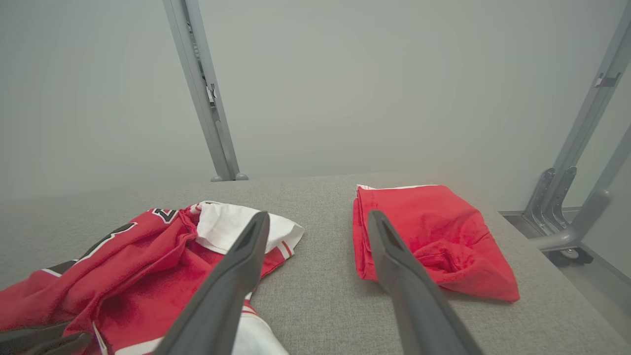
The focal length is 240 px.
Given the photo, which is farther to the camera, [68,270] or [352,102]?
[352,102]

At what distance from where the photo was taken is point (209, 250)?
0.265 meters

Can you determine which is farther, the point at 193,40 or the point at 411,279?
the point at 193,40

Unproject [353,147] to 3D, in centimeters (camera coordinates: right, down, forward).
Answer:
(11.2, -14.5, 70.8)

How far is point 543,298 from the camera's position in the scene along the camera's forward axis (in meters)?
0.225

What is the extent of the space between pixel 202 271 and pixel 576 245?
921 millimetres

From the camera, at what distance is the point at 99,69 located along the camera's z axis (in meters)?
0.596

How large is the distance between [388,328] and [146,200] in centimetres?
41.4

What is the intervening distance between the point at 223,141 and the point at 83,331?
1.989ft

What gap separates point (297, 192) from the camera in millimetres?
408

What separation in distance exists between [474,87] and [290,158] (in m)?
0.522

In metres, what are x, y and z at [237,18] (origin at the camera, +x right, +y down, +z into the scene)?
(-0.173, -0.407, 0.547)

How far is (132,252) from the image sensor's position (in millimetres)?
216

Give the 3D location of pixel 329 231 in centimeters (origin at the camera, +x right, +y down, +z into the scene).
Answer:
(1.9, 4.4, 31.0)

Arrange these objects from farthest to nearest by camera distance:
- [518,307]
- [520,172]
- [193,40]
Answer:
[520,172] > [193,40] > [518,307]

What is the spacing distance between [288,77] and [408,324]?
64.8 centimetres

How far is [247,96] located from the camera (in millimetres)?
640

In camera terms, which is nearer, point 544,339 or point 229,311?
point 229,311

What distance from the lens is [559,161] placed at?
70.7cm

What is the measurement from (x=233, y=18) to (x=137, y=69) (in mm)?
276

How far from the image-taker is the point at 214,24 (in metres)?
0.553

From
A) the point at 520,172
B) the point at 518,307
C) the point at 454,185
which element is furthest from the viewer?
the point at 520,172

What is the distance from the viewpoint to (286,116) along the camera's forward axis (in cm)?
66.4
